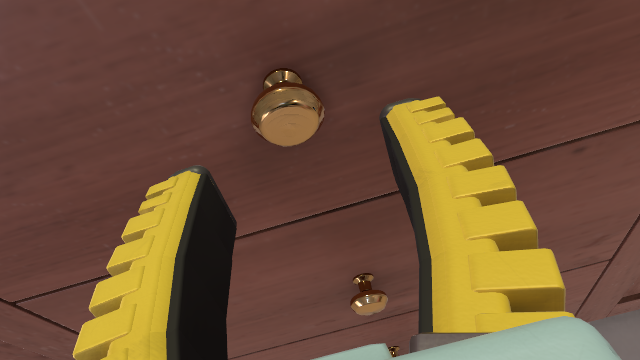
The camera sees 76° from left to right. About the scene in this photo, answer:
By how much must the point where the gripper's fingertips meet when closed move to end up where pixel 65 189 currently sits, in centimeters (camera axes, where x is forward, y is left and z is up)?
(9.7, 14.1, -0.6)

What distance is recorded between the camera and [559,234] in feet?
1.27

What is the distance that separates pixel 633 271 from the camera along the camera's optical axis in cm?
49.4

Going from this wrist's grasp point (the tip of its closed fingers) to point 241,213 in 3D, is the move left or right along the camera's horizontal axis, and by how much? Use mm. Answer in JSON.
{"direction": "left", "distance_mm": 48}

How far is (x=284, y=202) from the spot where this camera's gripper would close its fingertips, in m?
0.14

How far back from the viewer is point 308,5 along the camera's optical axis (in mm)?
178

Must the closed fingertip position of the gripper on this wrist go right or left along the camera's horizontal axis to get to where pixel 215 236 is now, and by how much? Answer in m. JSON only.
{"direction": "left", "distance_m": 0.027}

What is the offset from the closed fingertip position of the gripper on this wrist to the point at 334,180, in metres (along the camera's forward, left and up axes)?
(0.131, -0.015, -0.001)

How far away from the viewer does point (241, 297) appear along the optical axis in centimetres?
37.7

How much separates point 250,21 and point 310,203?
0.14 m

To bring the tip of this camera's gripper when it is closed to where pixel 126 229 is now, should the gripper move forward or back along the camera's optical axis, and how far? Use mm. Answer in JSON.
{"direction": "back", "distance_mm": 25}

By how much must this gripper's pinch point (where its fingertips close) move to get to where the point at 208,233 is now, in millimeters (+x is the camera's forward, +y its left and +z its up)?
(-18, 27, -17)

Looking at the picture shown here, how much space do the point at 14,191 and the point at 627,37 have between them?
346 mm

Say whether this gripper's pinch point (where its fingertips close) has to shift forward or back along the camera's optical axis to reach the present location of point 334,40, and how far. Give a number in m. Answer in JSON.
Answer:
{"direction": "forward", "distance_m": 0.053}

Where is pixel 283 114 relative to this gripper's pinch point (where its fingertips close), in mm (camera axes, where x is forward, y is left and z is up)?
(40, 10, 28)

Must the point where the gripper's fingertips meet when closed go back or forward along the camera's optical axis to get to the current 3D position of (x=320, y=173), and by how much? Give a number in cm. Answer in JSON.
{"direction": "forward", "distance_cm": 12.4}

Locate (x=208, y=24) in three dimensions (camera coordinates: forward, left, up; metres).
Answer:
(0.177, 0.048, 0.067)

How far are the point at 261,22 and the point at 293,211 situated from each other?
0.467 ft

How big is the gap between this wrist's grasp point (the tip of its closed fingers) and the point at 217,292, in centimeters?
4.7

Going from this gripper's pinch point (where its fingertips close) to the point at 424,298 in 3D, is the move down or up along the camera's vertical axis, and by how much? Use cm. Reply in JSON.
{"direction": "down", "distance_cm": 2.1}
